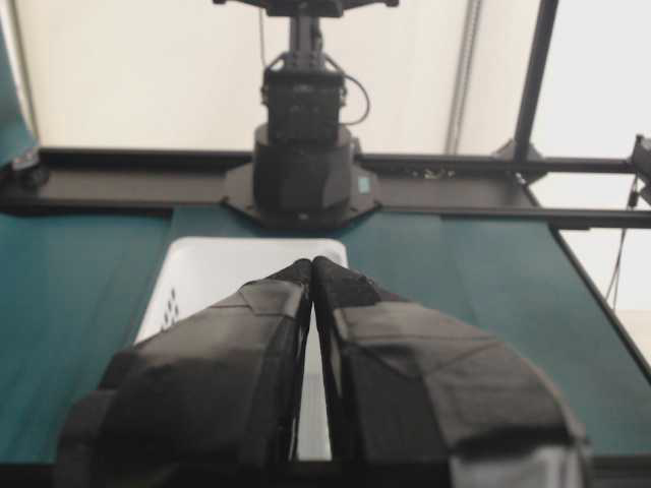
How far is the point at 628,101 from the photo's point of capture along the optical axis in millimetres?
1459

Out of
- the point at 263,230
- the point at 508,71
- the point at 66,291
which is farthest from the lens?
the point at 508,71

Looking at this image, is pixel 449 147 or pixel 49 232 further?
pixel 449 147

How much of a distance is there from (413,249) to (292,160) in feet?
0.58

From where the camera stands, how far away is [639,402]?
21.32 inches

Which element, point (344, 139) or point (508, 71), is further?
point (508, 71)

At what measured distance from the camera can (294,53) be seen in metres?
0.78

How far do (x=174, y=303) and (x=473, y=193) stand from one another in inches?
20.58

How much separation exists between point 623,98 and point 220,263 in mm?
1262

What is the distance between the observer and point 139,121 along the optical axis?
1538mm

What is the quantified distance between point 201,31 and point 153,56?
12.9 cm

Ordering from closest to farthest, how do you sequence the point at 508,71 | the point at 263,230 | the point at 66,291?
1. the point at 66,291
2. the point at 263,230
3. the point at 508,71

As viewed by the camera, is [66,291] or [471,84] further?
[471,84]

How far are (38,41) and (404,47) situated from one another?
817 mm

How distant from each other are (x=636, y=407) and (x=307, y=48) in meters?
0.52

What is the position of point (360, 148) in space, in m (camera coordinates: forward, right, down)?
(0.957, 0.069, -0.135)

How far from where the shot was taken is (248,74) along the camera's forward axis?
147.7 centimetres

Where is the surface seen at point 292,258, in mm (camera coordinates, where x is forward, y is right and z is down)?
(515, -17, 15)

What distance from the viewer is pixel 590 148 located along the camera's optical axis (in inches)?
59.33

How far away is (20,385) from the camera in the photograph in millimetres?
546

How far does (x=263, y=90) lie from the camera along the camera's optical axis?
2.568ft

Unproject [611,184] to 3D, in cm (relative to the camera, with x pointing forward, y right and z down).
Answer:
(113.1, 52.2, -9.7)

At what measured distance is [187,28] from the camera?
1.42 metres
